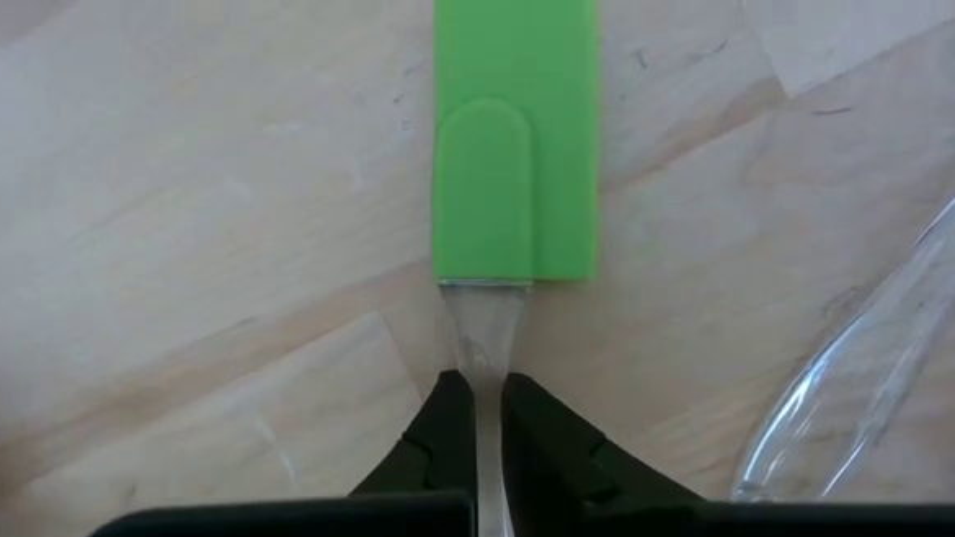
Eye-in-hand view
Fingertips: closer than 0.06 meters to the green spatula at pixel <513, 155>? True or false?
True
